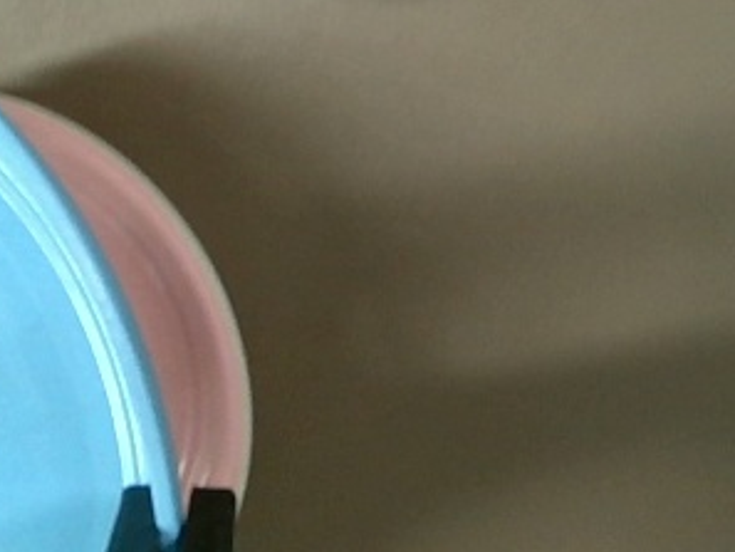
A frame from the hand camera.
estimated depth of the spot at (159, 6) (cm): 29.1
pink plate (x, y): (196, 320)
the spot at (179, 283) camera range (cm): 28.0
